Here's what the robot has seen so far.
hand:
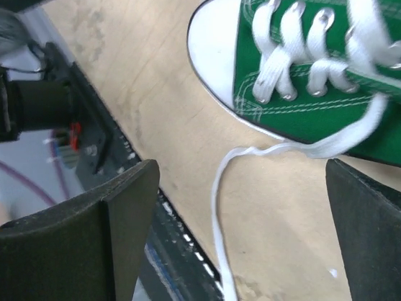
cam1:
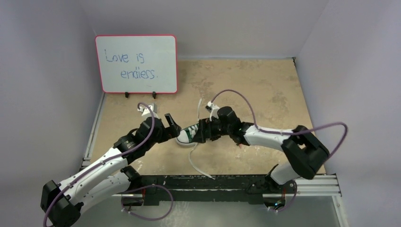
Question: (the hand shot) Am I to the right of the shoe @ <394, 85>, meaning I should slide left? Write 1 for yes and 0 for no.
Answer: 0

